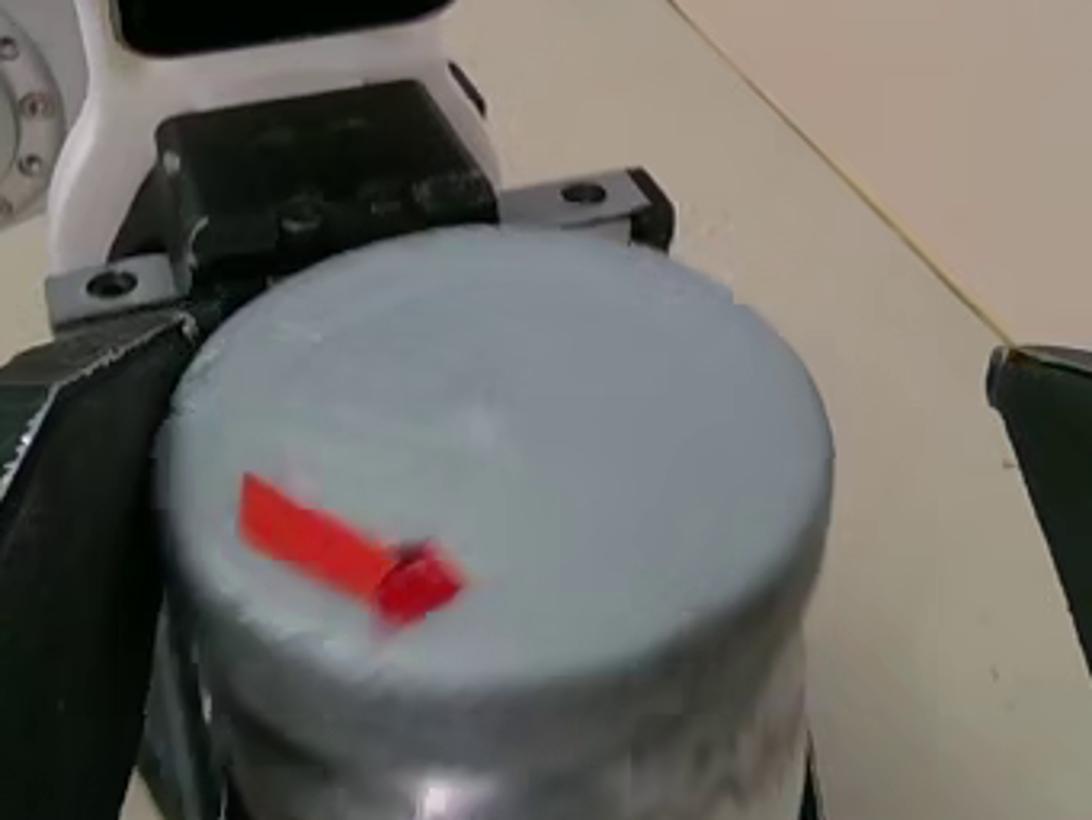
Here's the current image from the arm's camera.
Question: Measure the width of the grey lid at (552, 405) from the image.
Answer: 4.4 cm

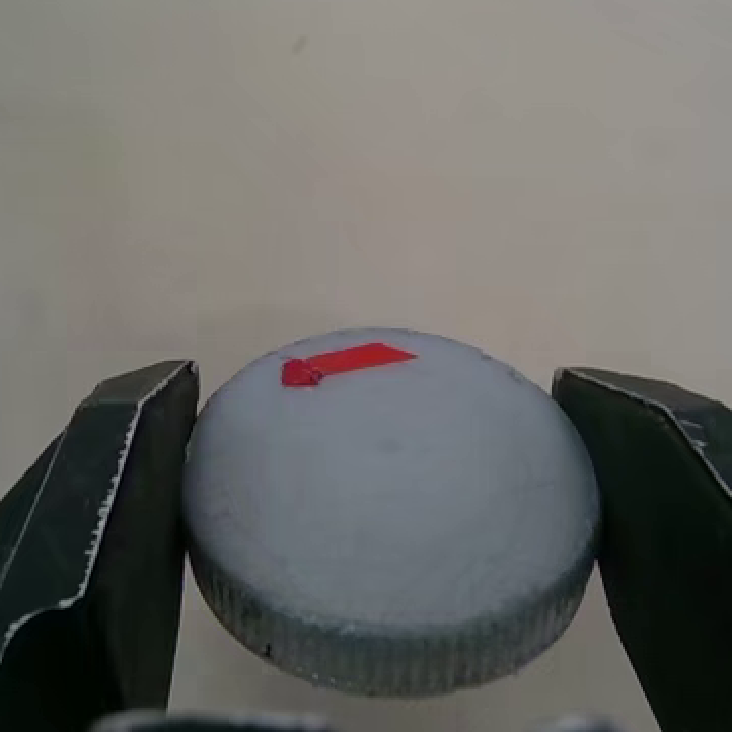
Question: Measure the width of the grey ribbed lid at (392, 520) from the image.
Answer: 4.2 cm

